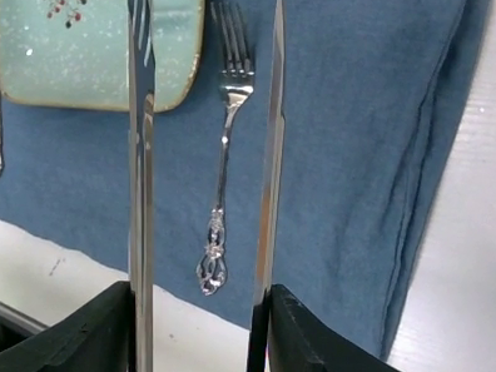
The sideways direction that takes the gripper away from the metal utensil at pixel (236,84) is left.
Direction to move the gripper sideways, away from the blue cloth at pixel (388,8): left.
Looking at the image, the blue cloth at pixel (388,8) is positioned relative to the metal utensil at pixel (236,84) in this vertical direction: up.
